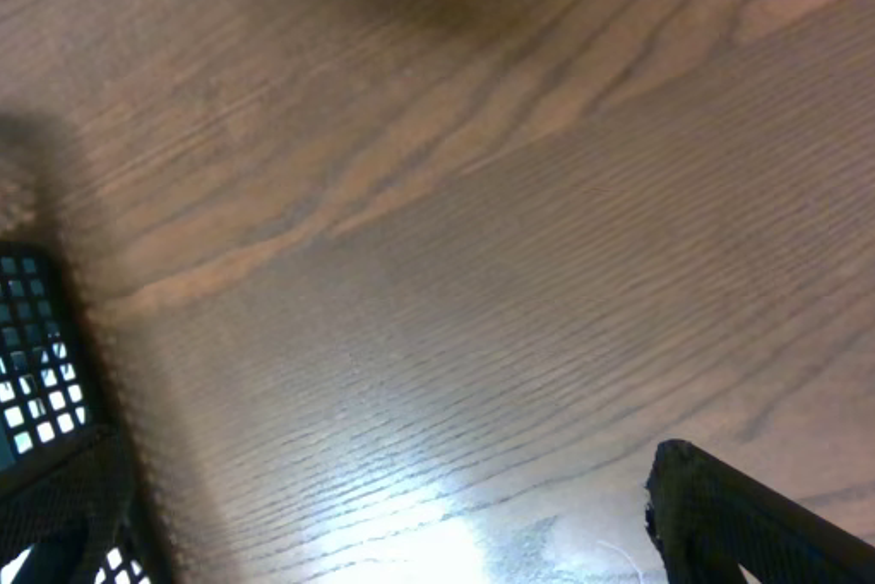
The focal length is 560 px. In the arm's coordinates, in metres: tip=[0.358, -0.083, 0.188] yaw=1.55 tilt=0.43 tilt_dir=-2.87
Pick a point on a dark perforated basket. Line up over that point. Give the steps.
Dark perforated basket: at (16, 403)
Where the gripper would land: (437, 335)
Offset right in the picture ≈ -0.189 m
Offset up in the picture ≈ -0.028 m
Picture right, in the arm's axes = (cos(yaw), sin(yaw)) = (cos(1.55), sin(1.55)) = (0.021, 1.000)
Picture up, in the arm's axes = (-sin(yaw), cos(yaw)) = (-1.000, 0.021)
Move = offset right × picture right + offset up × picture up = -0.189 × (0.021, 1.000) + (-0.028) × (-1.000, 0.021) = (0.024, -0.190) m
Goal = tip + move = (0.358, -0.083) + (0.024, -0.190) = (0.382, -0.273) m
Length of the move = √(0.024² + (-0.190)²) = 0.192 m
Already lined up (within 0.02 m)? 0.192 ≥ 0.02, so no
